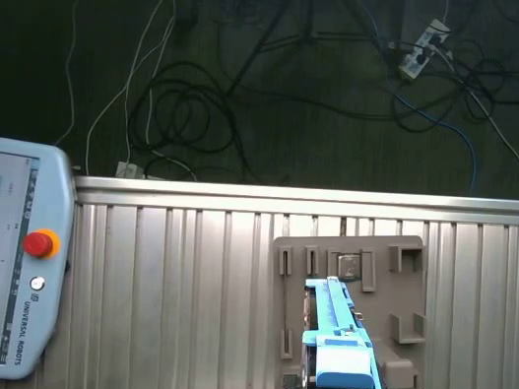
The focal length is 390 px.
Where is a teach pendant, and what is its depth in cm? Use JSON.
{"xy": [30, 267], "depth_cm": 48.1}
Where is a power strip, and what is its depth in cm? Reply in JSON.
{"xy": [423, 47], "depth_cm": 138.9}
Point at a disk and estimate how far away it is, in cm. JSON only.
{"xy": [340, 378], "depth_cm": 11.1}
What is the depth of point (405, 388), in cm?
40.0
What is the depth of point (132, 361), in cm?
52.0
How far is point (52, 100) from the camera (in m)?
1.316
